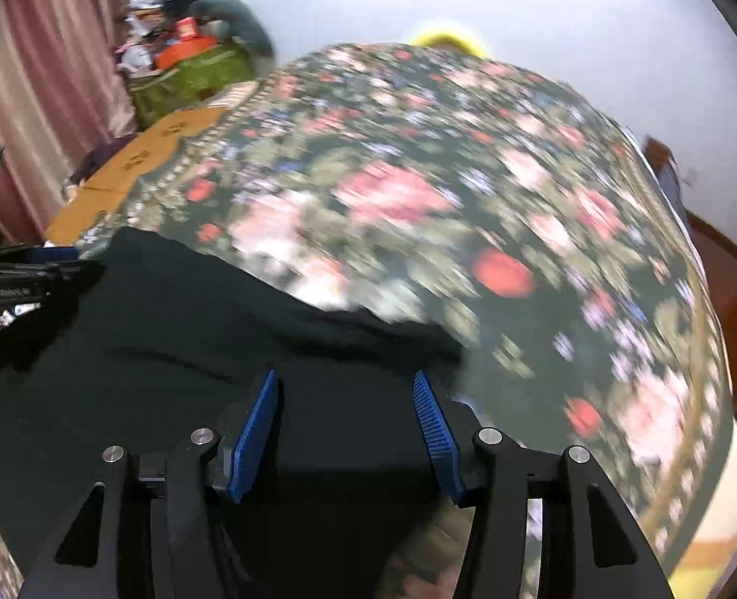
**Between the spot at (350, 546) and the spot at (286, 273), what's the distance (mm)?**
125

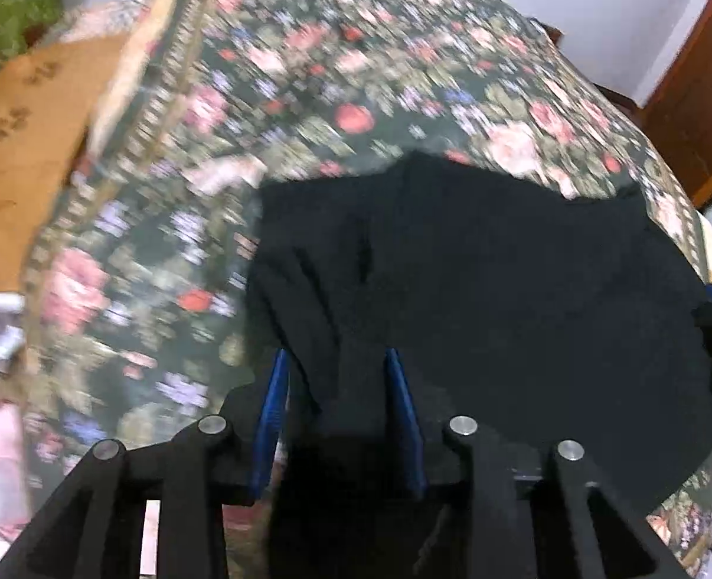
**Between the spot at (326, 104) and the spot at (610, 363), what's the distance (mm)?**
297

